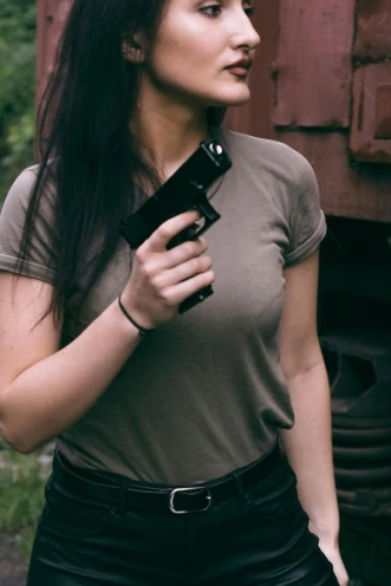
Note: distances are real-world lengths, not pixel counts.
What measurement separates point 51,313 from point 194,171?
0.35 m

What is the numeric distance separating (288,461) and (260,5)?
5.59 feet

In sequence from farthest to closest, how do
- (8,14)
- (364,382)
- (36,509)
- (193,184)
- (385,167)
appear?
(8,14) > (36,509) > (364,382) > (385,167) > (193,184)

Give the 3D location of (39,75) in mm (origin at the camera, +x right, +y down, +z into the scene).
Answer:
(-720, -1007, 5533)

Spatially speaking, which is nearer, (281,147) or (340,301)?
(281,147)

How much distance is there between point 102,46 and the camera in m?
1.96

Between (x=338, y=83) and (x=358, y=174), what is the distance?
271 mm

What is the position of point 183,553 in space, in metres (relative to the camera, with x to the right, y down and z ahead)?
(-0.02, 0.41, 1.89)

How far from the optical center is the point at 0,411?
187cm

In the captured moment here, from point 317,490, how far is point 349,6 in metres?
1.48

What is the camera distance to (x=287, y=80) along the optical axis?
341cm

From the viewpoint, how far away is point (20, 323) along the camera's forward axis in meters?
1.87

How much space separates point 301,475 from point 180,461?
1.13 ft

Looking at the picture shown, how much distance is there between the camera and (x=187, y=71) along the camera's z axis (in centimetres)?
193

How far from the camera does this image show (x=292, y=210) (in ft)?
6.84

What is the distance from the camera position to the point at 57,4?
5448 mm

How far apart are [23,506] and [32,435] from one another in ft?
11.2

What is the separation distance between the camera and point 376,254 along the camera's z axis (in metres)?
3.69

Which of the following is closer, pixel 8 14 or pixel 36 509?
pixel 36 509

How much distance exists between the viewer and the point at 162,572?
6.21 feet

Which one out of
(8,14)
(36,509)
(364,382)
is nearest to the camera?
(364,382)

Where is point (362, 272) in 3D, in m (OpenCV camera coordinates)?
(0.51, -0.06, 3.70)

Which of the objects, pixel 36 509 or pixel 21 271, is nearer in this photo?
pixel 21 271
